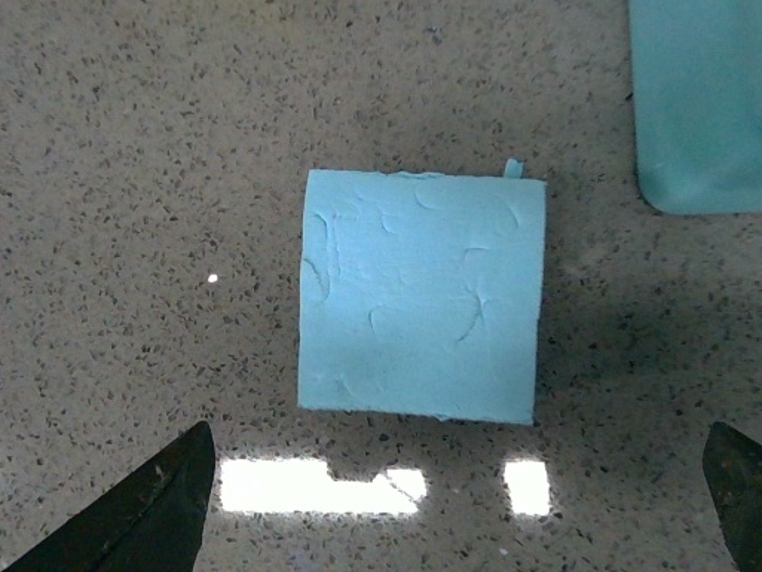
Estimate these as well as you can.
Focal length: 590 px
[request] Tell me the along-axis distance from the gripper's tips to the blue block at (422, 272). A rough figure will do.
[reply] about 5 cm
